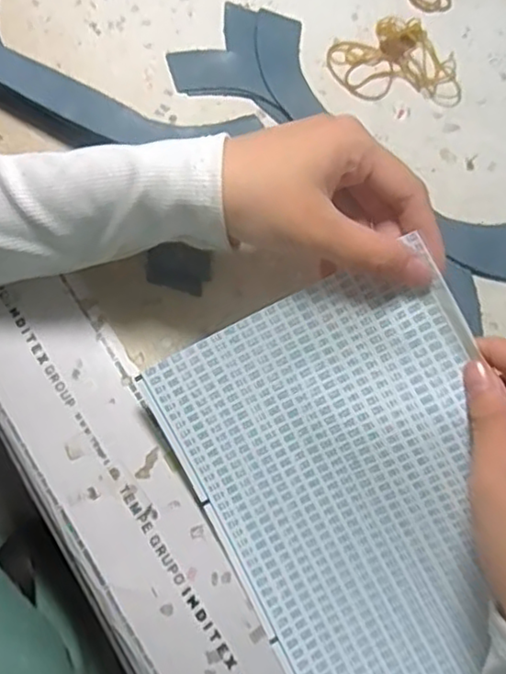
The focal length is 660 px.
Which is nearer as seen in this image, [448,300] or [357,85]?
[448,300]

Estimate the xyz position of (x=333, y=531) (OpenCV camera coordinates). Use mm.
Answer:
(37, 88, 332)

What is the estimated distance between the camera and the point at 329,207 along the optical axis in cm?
27.4

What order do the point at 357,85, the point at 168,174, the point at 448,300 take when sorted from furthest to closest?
the point at 357,85, the point at 448,300, the point at 168,174

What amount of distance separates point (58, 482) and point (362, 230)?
192 mm

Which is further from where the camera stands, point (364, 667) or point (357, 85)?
point (357, 85)

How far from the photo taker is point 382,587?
334 millimetres

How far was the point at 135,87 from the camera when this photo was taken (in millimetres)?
389

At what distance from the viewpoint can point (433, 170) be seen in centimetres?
39.6

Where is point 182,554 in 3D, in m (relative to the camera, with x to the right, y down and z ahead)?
(-0.035, 0.101, 0.337)

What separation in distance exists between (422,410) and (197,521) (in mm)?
121

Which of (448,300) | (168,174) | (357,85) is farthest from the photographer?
(357,85)

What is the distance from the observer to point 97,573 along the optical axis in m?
0.332

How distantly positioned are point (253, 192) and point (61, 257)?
0.100 m

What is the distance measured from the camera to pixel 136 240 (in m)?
0.298

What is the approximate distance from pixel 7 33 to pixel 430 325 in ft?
1.018

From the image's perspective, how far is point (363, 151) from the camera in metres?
0.278

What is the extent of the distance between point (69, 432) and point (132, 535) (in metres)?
0.059

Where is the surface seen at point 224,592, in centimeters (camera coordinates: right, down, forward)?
(-1.5, 11.7, 33.5)

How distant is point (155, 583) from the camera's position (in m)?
0.332

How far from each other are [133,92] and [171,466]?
221 millimetres

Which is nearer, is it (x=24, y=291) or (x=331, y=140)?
(x=331, y=140)

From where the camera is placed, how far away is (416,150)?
15.67 inches
